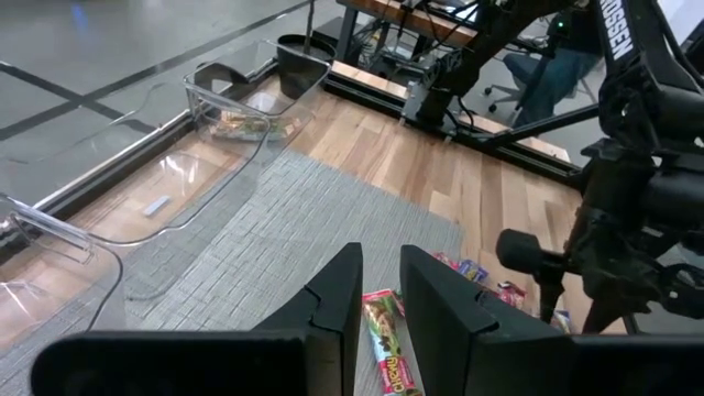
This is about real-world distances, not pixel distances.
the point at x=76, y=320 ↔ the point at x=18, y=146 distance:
70.7 inches
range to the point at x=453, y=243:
21.3 inches
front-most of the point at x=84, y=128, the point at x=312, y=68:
the point at x=312, y=68
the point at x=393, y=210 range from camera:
22.1 inches
